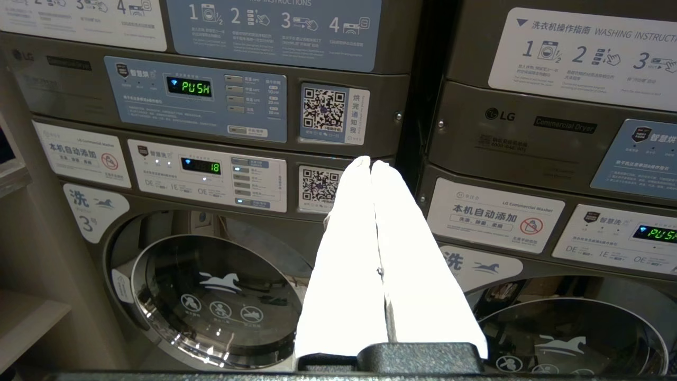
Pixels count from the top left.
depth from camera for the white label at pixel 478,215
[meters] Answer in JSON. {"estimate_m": 0.562}
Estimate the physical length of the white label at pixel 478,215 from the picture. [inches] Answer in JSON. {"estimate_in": 7.6}
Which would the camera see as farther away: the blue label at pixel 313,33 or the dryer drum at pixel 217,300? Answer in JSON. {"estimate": "dryer drum"}
